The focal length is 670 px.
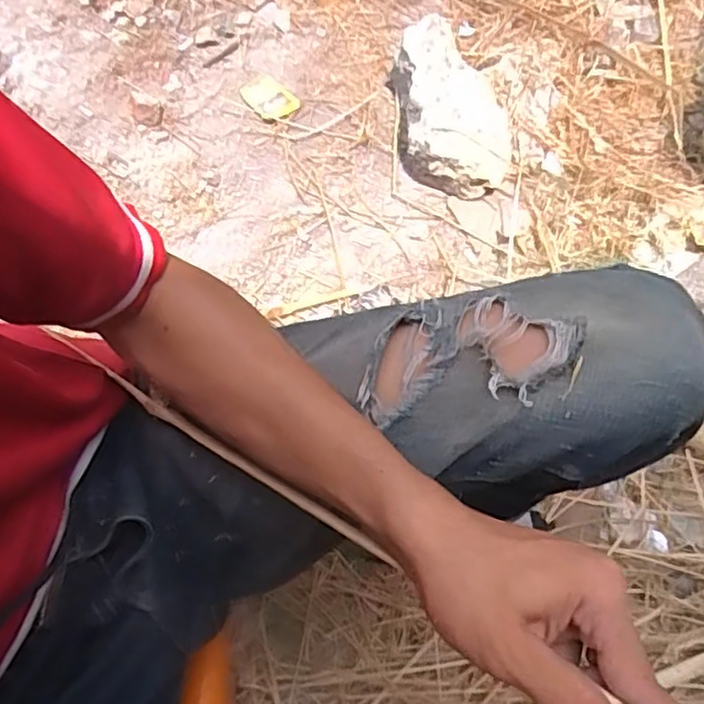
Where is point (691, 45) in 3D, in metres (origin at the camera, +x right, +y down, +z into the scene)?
(0.587, -0.529, 1.143)

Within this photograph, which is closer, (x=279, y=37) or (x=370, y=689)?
(x=370, y=689)

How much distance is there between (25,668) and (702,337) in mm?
468

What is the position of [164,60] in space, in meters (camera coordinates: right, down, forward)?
(-0.327, -0.509, 1.193)

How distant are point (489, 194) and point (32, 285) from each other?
827mm

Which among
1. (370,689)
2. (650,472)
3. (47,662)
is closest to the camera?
(47,662)

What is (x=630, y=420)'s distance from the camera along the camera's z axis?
358mm

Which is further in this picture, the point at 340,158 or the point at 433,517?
the point at 340,158

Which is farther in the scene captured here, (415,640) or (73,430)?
(415,640)

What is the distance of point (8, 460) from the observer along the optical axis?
0.377m

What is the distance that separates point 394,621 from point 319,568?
109mm

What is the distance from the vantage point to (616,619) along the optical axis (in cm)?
28.9

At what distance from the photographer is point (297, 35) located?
1215mm

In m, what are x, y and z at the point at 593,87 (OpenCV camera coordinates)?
(0.409, -0.449, 1.127)

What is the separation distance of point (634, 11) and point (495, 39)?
0.248m

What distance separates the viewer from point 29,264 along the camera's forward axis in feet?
1.117

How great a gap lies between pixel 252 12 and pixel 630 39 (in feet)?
2.210

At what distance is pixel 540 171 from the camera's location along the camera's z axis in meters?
1.071

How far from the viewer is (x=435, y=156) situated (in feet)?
3.329

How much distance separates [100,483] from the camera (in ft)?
1.559

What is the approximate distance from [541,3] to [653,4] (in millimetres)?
196

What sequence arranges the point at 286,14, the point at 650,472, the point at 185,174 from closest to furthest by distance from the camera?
the point at 650,472 < the point at 185,174 < the point at 286,14

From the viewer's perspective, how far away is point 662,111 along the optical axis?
109.2 centimetres
